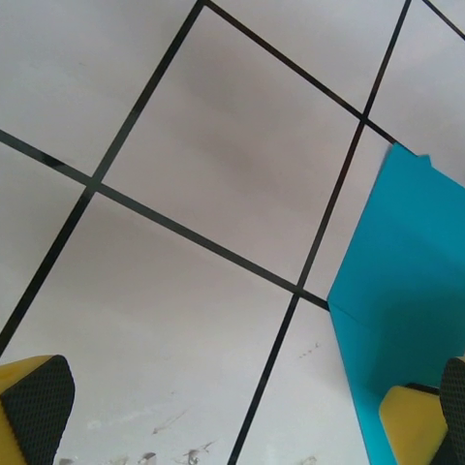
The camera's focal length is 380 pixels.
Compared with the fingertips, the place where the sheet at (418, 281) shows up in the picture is higher.
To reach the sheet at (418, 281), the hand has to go right.
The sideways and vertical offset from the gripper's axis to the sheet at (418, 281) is 0.089 metres right and 0.043 metres down.
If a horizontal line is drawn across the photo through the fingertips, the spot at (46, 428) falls below it.
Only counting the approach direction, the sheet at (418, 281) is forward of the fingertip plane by 0.107 metres.
